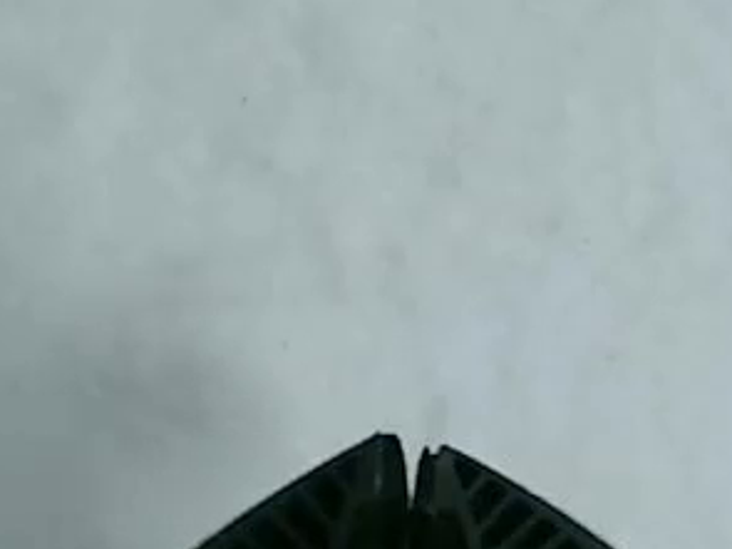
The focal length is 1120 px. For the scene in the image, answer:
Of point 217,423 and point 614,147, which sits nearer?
point 217,423

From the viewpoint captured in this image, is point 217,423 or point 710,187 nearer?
point 217,423

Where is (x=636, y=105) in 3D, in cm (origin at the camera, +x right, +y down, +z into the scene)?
(4.6, -2.9, 19.1)

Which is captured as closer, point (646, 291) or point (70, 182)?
point (70, 182)

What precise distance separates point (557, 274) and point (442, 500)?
0.227 feet

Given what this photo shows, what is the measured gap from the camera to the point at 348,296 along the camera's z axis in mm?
168

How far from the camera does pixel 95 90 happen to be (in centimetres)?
16.2

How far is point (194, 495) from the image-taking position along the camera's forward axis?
0.156 m

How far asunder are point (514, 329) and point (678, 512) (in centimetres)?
4.1

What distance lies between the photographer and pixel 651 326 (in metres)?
0.184

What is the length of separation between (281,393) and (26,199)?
43 millimetres

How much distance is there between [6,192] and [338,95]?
0.050 meters

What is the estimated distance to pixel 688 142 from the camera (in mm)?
193

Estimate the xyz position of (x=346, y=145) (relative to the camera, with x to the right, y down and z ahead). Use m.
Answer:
(-0.003, -0.019, 0.173)

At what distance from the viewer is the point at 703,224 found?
0.191 m

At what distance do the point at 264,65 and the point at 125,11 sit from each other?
0.067 ft

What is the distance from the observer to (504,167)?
0.593 ft

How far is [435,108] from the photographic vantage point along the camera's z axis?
0.179 meters

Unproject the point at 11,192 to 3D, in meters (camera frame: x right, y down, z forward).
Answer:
(-0.047, -0.011, 0.156)

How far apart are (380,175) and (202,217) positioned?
2.8cm

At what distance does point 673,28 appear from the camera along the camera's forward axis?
0.196 m
